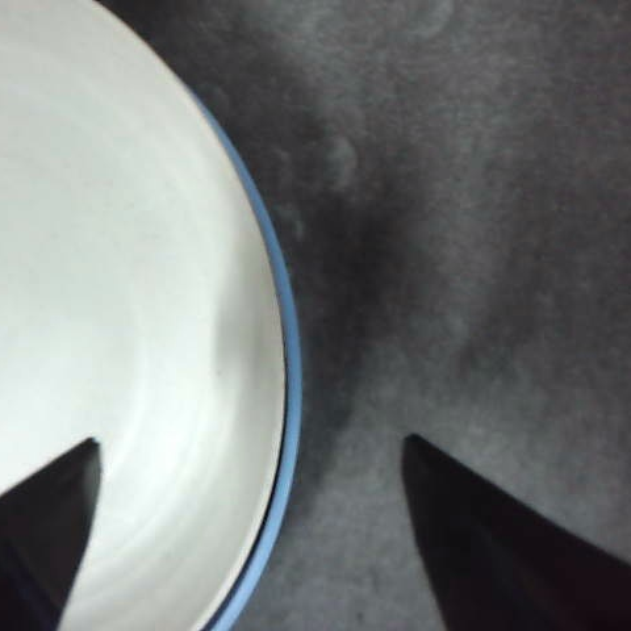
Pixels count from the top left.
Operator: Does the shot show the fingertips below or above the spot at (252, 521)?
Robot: In the shot, the fingertips are above the spot at (252, 521).
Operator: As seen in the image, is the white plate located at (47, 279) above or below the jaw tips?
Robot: The white plate located at (47, 279) appears above the jaw tips in the image.
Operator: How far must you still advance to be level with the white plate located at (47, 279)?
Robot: It's 6.6 cm.
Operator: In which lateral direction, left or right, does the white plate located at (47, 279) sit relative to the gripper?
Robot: Confirmed: left.
